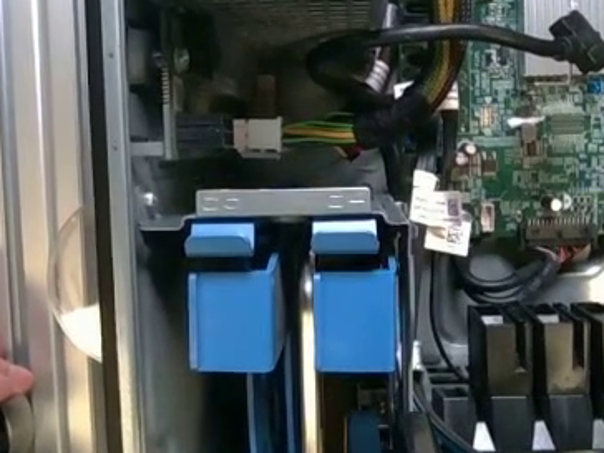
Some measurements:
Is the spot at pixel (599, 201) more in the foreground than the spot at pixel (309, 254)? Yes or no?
No.
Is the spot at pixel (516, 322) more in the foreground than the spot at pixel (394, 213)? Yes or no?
No.
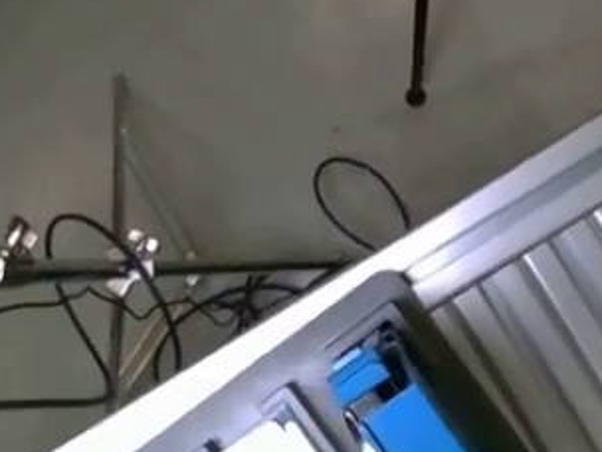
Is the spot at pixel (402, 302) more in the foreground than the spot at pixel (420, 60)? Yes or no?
Yes.
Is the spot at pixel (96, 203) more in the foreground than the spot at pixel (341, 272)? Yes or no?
No.
